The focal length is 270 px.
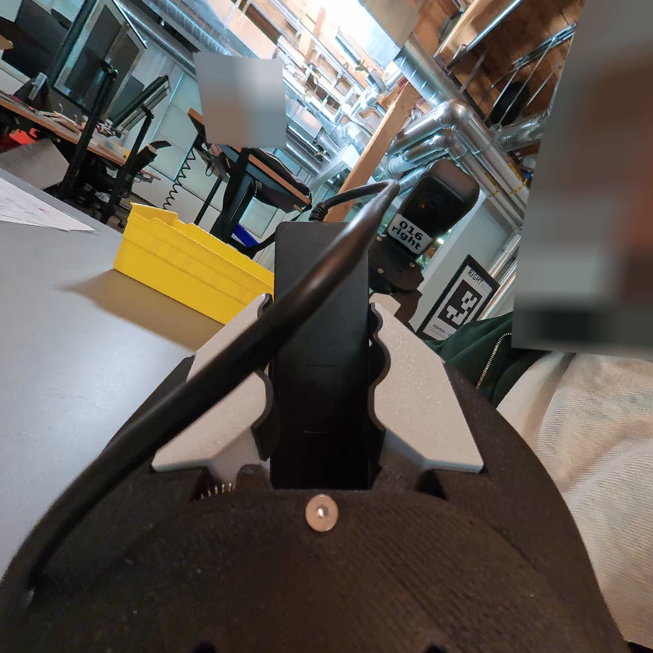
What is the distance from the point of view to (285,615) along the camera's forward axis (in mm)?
39

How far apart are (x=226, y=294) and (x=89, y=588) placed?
1.430 feet

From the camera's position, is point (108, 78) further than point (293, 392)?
Yes

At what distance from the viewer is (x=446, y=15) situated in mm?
2515

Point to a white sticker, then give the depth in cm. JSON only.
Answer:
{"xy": [409, 236], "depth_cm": 25.3}

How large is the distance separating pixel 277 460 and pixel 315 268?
3.85 inches

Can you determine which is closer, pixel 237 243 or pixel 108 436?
pixel 108 436

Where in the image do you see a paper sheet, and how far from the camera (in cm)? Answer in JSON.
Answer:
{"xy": [32, 208], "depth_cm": 43.5}

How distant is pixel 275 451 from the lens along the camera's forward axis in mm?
119

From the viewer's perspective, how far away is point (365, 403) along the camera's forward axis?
13.0 cm

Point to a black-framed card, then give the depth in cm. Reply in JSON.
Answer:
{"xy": [459, 300], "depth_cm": 95.6}

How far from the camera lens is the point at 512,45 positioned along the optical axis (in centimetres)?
241.7

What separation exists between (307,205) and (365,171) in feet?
4.838

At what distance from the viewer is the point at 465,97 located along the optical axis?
240.9cm

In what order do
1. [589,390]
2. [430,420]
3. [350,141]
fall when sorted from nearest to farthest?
[430,420] → [589,390] → [350,141]

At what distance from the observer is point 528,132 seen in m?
2.164

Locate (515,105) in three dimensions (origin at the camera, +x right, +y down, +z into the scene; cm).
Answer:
(176.1, -205.5, 254.9)

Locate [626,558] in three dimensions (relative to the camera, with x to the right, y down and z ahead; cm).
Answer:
(21.3, 16.5, 19.4)

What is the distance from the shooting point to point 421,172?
11.335 feet

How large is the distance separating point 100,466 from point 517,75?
3931mm
